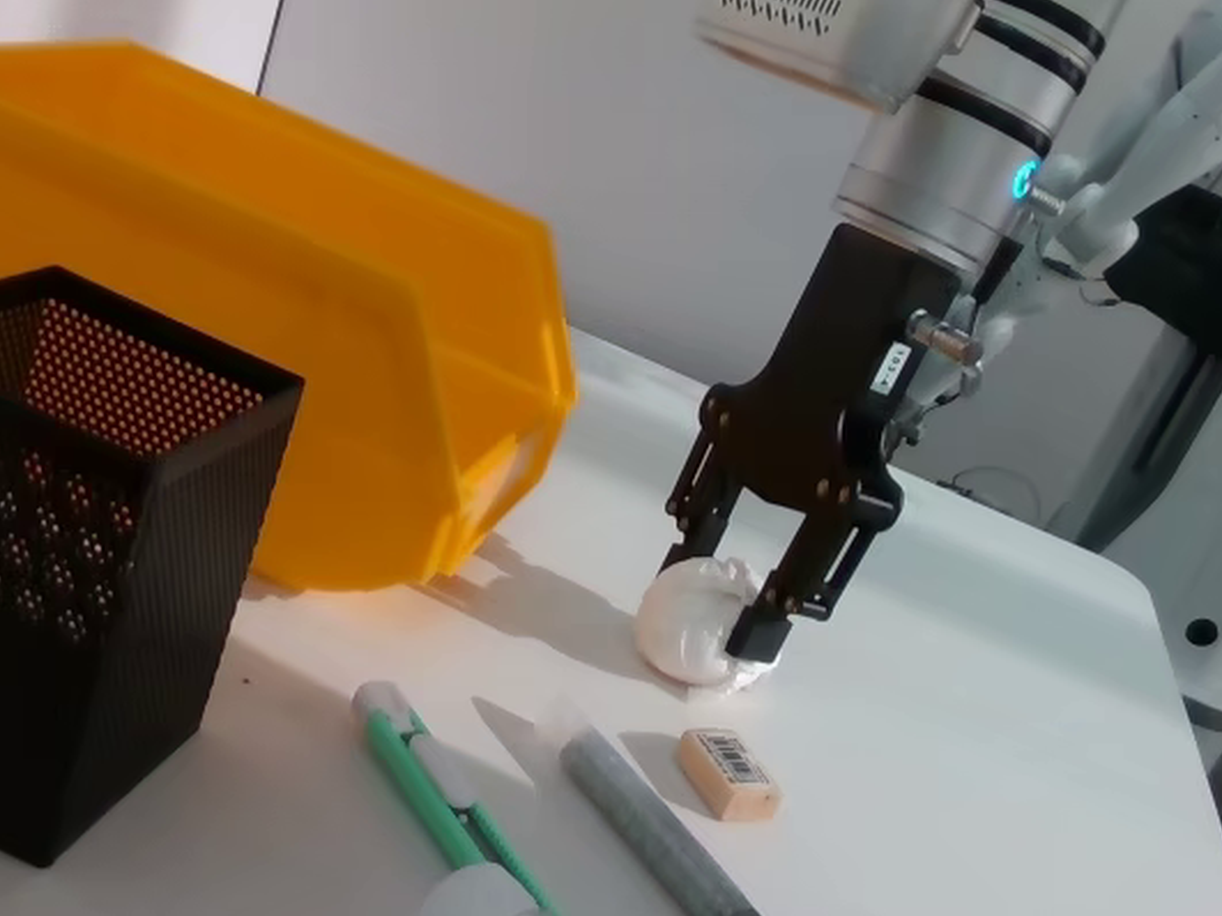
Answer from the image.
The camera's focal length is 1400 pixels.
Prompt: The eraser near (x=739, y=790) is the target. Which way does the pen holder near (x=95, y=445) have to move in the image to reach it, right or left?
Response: right

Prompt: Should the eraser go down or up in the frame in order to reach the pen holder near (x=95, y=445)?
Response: up

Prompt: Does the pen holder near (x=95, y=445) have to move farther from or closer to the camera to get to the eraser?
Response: farther

